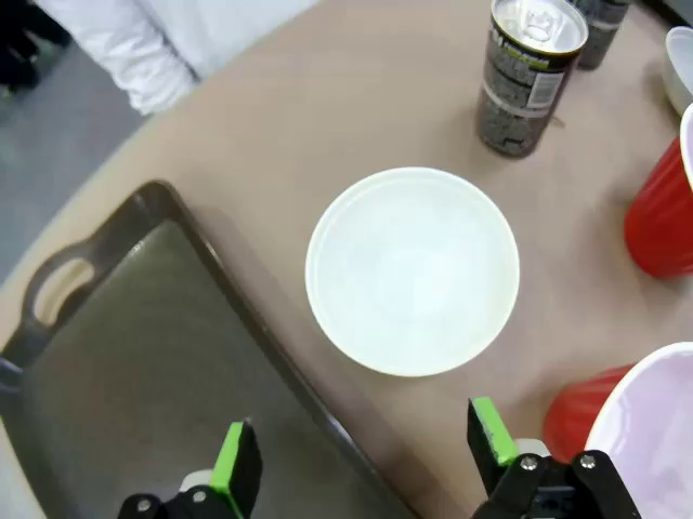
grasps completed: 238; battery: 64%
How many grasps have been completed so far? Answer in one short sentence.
So far, 238 grasps have been completed.
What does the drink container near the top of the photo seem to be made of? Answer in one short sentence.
It seems to be made of metal.
What does the white bowl at [413, 270] measure across? Measure in mm. Digits only.
110
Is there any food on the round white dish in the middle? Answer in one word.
No
What depth does the camera see the white bowl at [413, 270] at? Measure in mm. Digits only.
238
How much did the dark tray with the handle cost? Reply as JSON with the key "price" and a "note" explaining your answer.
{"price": null, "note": "The photo can't show what the tray cost."}
